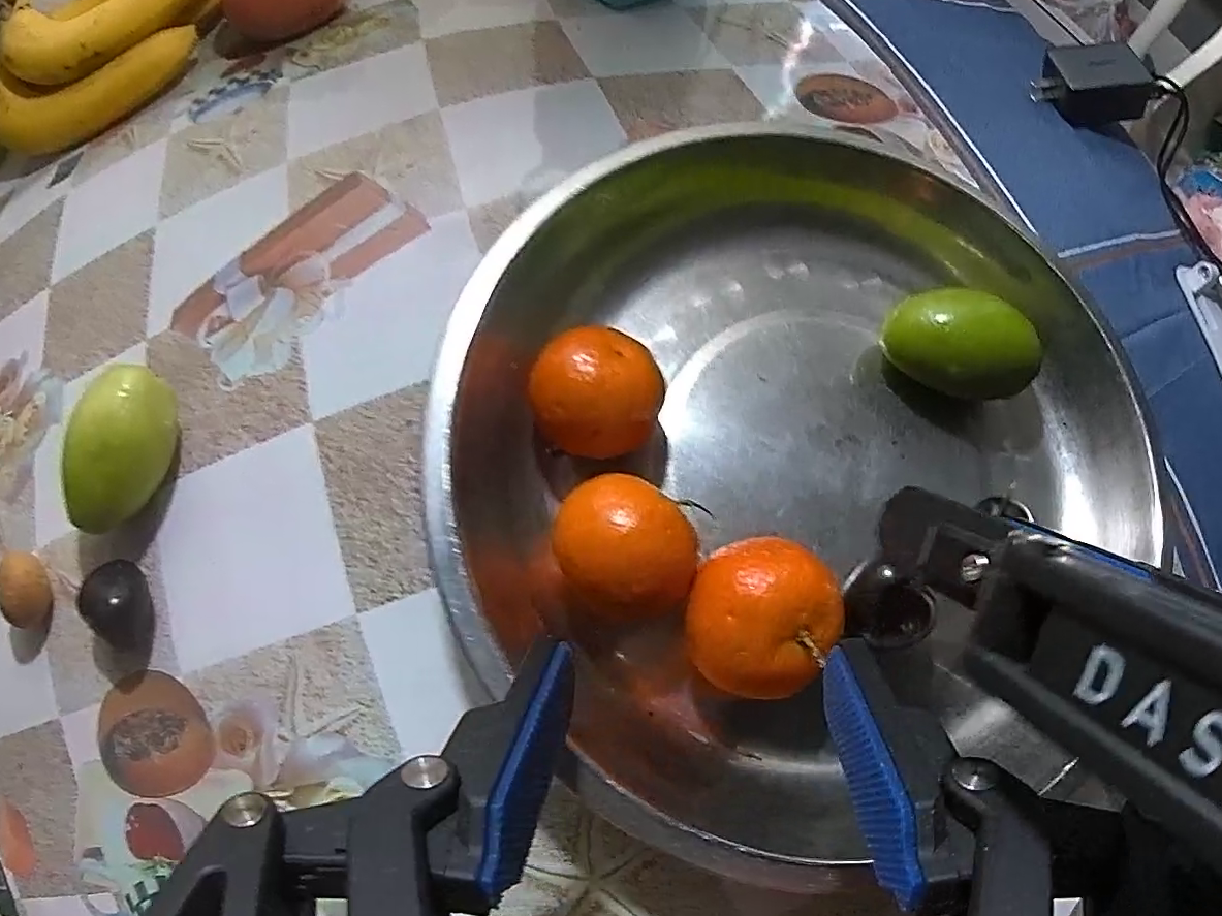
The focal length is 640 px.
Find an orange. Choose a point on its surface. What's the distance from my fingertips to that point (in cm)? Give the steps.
Where the fingertips would meet: at (691, 649), depth ≈ 13.1 cm
Orange: at (592, 384), depth ≈ 15.8 cm
Ahead = object depth - fingertip depth = 15.8 - 13.1 = 2.7 cm
Right of the fingertips ≈ -2.5 cm
Down from the fingertips ≈ -6.0 cm
Straight-line distance = sqrt(ahead^2 + right^2 + down^2) = sqrt(2.7^2 + (-2.5)^2 + (-6.0)^2) = 7.0 cm
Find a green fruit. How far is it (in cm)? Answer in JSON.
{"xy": [960, 342], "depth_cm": 18.6}
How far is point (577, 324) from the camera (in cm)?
18.7
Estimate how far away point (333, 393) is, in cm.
17.5
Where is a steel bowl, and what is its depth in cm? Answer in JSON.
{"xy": [753, 253], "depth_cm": 21.3}
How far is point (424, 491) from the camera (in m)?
0.140
